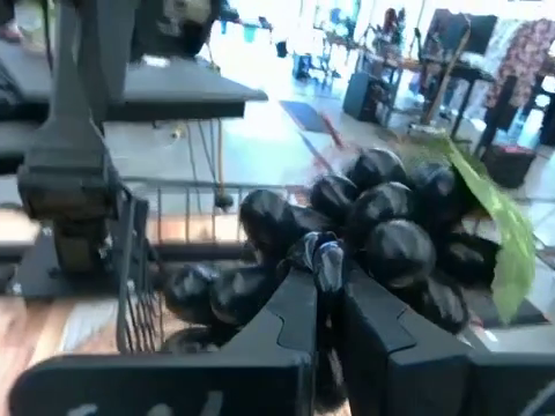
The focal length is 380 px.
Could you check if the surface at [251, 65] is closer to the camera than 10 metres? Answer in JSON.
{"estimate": true}
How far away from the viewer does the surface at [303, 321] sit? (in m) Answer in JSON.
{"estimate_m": 0.07}
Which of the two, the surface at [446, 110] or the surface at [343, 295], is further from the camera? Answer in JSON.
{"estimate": "surface at [446, 110]"}
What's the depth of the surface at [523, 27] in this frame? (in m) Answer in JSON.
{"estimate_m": 3.67}
